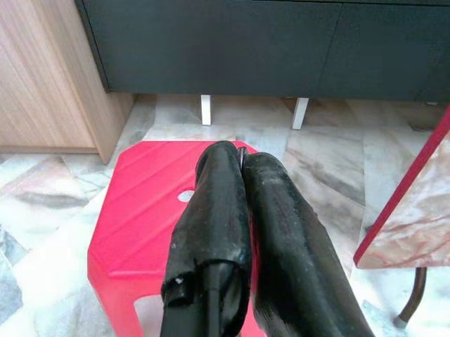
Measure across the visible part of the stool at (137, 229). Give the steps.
Actual span ≈ 29.6 cm
Edge pixels: (107, 314), (169, 142)
Span in the image = √((169 - 107)² + (314 - 142)²) = 183 px
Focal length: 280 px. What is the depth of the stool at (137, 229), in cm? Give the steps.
Depth = focal length × actual span / span in the image = 280 × 29.6 / 183 = 45.3 cm
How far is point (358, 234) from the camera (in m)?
0.899
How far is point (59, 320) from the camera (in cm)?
71.6
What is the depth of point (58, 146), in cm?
102.8
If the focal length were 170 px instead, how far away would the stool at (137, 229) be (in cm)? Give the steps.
Depth = focal length × actual span / span in the image = 170 × 29.6 / 183 = 27.5 cm
